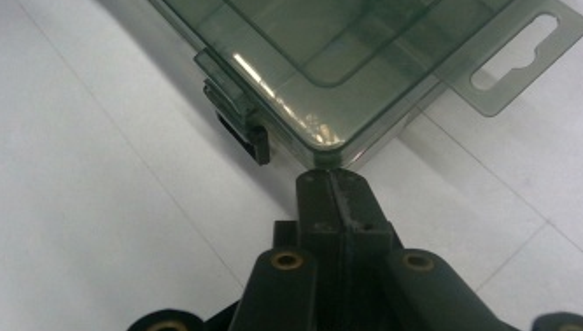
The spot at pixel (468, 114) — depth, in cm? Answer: Depth: 14.2cm.
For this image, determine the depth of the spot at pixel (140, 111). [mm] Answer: Somewhere near 162mm.
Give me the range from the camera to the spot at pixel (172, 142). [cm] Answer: 15.6cm or so.
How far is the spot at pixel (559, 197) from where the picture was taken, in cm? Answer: Around 12.9cm.
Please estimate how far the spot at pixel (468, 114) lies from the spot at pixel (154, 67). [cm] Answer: That's roughly 13.0cm.
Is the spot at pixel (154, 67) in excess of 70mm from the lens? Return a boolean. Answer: true
